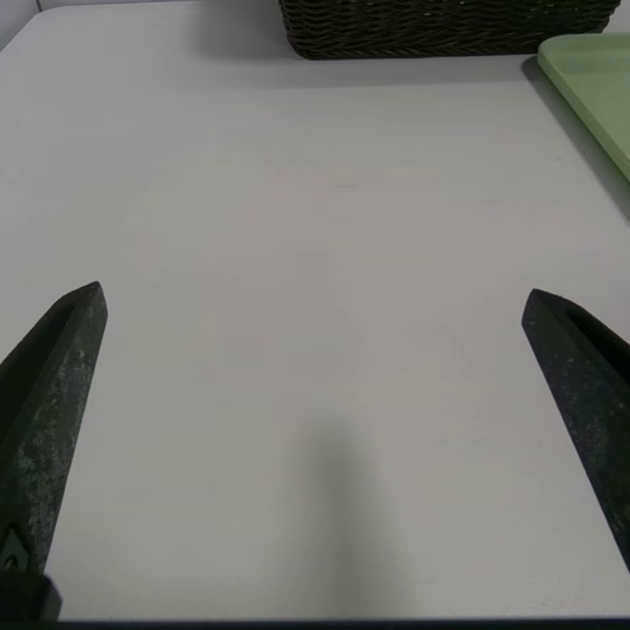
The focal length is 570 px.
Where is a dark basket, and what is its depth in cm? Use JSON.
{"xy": [336, 27], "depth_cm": 40.5}
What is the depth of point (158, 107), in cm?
38.6
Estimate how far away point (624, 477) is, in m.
0.088
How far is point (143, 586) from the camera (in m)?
0.164
